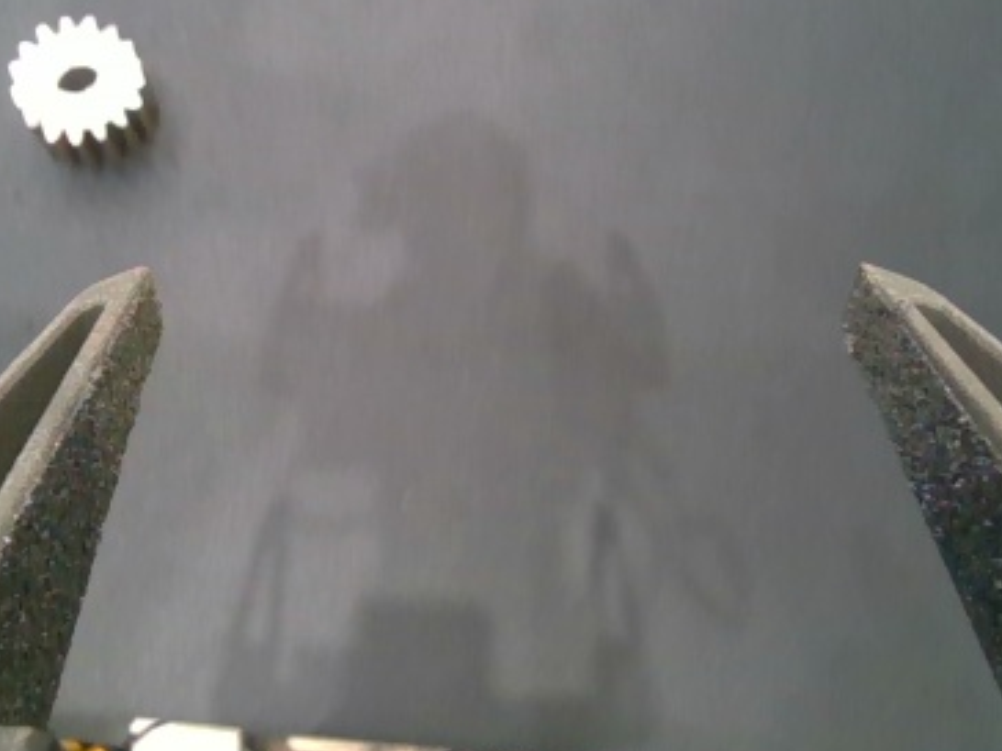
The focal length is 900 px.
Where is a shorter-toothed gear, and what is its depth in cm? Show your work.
Position in the image: (81, 89)
Edges: (58, 26), (101, 157)
Apparent span = √((101 - 58)² + (157 - 26)²) = 138 px
True span ≈ 4.4 cm
Distance from the camera = focal length × true span / apparent span = 900 × 4.4 / 138 = 28.7 cm
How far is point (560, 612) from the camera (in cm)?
27.8
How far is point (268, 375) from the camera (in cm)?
29.2
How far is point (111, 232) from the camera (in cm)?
30.2
